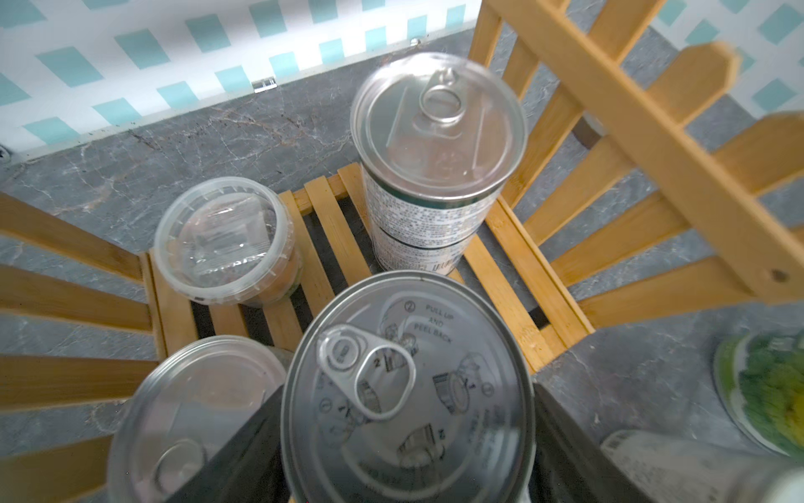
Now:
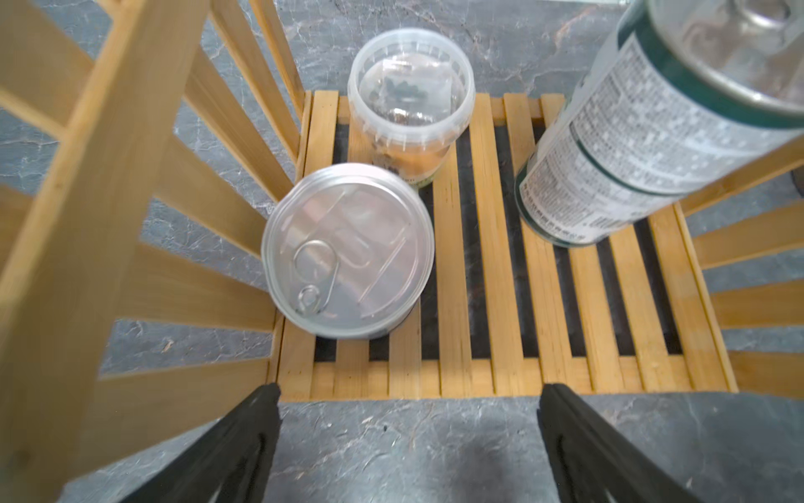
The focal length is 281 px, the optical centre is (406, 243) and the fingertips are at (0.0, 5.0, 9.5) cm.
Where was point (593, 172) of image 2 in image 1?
[403, 246]
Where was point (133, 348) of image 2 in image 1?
out of view
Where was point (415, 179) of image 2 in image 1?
[280, 293]
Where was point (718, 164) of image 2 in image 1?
[469, 221]
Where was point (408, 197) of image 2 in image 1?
[252, 349]
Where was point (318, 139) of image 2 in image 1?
[168, 298]
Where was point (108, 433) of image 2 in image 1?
out of view
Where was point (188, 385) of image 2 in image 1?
out of view
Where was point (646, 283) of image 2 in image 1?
[503, 279]
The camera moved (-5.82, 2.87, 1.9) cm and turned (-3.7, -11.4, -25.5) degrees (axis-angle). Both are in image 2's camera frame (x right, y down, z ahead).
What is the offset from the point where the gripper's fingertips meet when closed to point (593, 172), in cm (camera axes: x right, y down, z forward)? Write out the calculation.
Same point in image 1: (403, 246)
Lens distortion: small
Corrected for the turn = (403, 246) rotated by (3.7, 11.4, 25.5) degrees = (461, 239)
Parallax in x = 461 - 593 = -132 px
Pixels from centre = 461 - 406 = 55 px
Depth = (focal length * move right - pixels from centre * move ahead) / parallax = (281 * (-5.82) - 55 * 1.9) / (-132) = (-1635.42 - 104.5) / (-132) = -1739.92 / (-132) = 13.2 cm
Right of the camera ~ 8.8 cm
Down from the camera ~ -3.1 cm
Offset = (right, down, depth) - fingertips = (8.8, -3.1, 13.2) - (0.0, 5.0, 9.5) = (8.8, -8.1, 3.7) cm
Is that point where the fingertips would close? no
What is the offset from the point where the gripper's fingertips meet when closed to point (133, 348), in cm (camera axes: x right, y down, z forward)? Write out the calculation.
Same point in image 1: out of view, so can't triangulate
Estimated depth ~ 18.4 cm
Right of the camera ~ -18.0 cm
Down from the camera ~ 6.4 cm
Offset = (right, down, depth) - fingertips = (-18.0, 6.4, 18.4) - (0.0, 5.0, 9.5) = (-18.0, 1.4, 8.9) cm
Is that point where the fingertips would close? no
